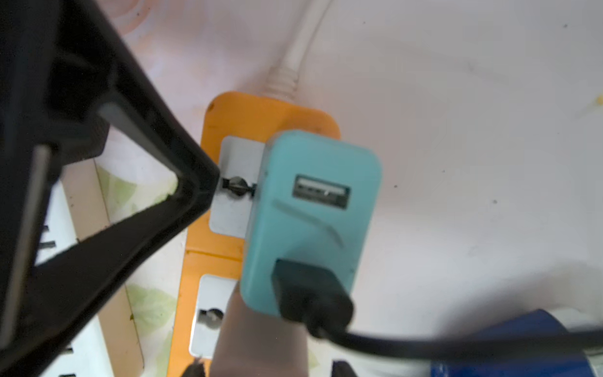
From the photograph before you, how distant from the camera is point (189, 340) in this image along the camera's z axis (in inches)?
5.20

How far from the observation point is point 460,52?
0.481 feet

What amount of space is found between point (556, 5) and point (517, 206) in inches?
3.11

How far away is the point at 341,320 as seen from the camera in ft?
0.228

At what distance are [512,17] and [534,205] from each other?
0.254 feet

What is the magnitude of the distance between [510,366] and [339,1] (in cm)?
15.9

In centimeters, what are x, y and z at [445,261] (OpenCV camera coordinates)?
(6.8, 3.3, 16.4)

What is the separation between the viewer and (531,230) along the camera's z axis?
0.536 ft

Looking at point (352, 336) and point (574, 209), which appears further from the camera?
point (574, 209)

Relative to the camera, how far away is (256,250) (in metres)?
0.091

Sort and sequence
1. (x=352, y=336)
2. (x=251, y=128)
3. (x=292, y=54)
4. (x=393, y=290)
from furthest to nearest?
(x=393, y=290), (x=292, y=54), (x=251, y=128), (x=352, y=336)

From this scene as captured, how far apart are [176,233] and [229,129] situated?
0.043m

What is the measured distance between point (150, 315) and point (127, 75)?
140 millimetres

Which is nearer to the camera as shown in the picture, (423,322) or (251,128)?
(251,128)

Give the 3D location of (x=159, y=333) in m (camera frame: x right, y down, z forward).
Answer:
(-0.076, 0.071, 0.164)

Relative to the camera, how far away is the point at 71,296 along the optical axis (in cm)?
6.4

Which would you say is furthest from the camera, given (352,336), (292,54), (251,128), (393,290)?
(393,290)

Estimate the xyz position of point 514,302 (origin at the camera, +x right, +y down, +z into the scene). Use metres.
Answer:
(0.102, 0.052, 0.170)

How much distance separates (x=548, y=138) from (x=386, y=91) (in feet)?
0.242

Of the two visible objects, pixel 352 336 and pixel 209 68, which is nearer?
pixel 352 336

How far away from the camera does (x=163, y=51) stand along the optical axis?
13.9 cm

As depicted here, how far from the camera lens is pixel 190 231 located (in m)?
0.125

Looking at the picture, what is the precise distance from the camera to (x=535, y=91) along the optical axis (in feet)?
0.497
